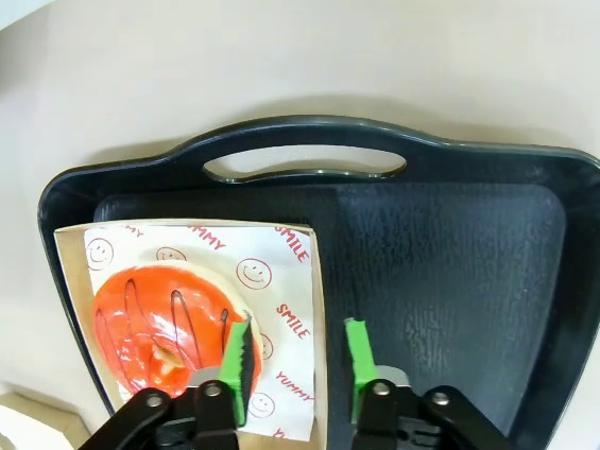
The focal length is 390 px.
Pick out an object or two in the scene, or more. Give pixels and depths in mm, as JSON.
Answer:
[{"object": "red-glazed donut", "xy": [156, 321], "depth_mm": 161}, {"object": "paper-lined cardboard box", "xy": [279, 255], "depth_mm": 165}, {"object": "black tray", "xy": [459, 273], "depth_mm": 170}]

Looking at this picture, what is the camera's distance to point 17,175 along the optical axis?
0.644ft

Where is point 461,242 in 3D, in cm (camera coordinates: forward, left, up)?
(16.5, -7.4, -0.8)

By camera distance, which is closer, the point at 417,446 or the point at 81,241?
the point at 417,446

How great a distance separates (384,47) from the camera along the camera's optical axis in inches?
5.72

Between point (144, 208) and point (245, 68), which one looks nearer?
point (245, 68)

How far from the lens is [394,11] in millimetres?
139

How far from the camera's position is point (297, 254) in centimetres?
16.4

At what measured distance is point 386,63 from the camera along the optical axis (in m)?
0.148

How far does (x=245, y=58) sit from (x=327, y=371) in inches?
6.39

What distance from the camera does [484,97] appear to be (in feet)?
0.475

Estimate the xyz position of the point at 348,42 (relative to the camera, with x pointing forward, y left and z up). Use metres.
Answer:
(0.147, -0.020, 0.076)

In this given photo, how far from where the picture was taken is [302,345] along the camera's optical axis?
180 mm

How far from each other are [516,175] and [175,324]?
0.161 metres

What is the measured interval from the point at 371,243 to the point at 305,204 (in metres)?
0.035

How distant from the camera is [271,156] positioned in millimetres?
166

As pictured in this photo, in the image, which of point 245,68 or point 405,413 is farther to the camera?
point 245,68

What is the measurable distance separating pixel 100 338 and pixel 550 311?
233 mm
